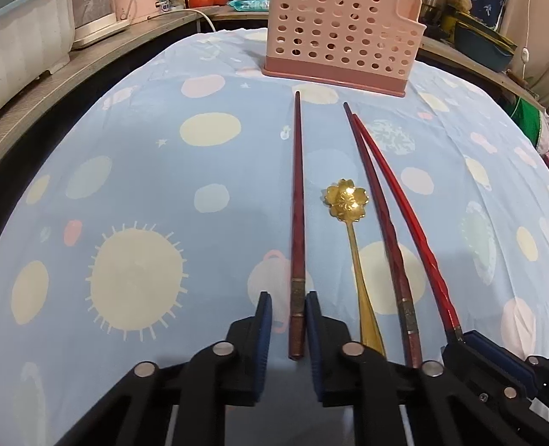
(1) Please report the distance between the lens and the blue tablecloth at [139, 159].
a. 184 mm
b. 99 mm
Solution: a
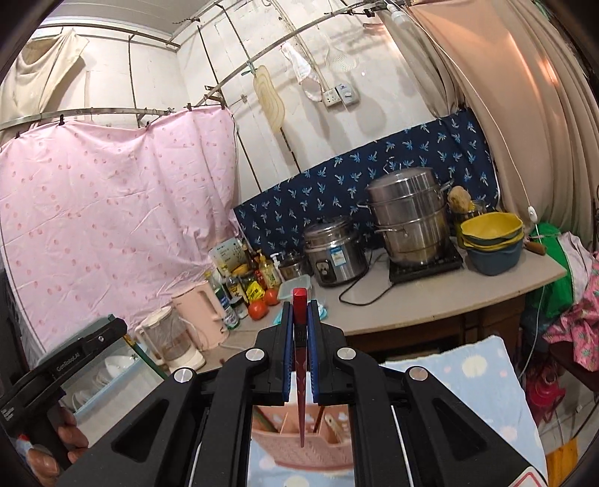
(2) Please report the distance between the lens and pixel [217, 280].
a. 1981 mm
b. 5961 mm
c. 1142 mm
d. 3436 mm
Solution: c
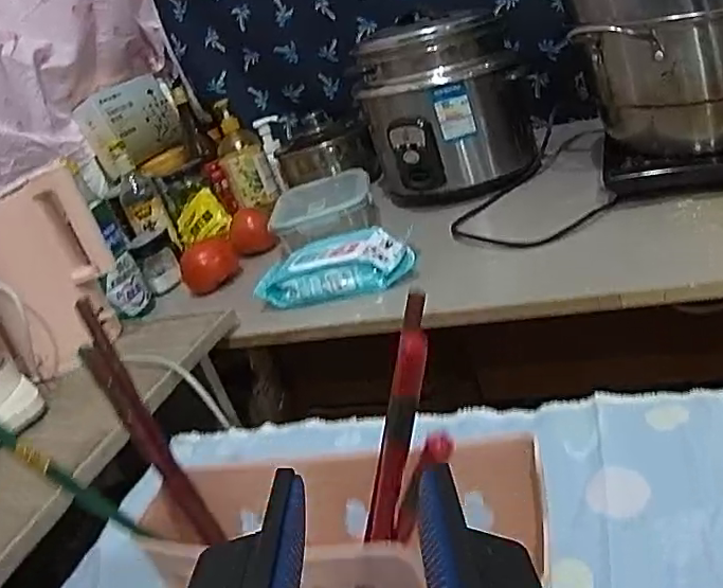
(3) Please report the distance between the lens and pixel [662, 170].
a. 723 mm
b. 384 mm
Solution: a
